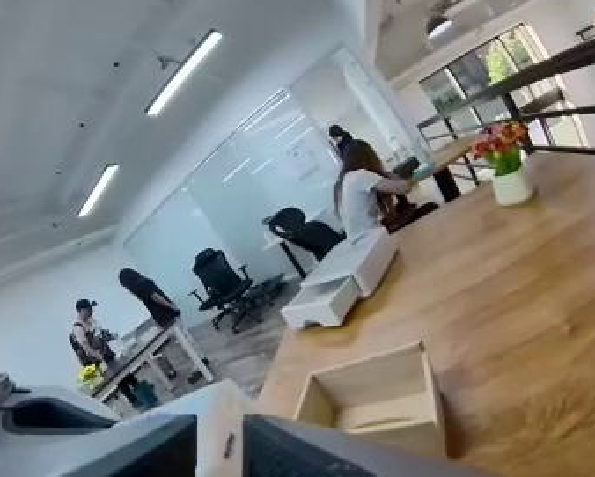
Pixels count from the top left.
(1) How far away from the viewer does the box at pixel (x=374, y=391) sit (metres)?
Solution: The camera is 0.34 metres from the box at pixel (x=374, y=391).
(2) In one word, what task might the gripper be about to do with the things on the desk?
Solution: Tidying
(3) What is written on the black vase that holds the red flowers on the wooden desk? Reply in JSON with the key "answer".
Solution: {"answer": "The vase holding the red flowers is white, not black, and no writing can be seen on it."}
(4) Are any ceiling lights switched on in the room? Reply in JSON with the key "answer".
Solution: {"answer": "yes"}
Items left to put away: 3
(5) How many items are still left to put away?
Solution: There are 3 items left to put away.
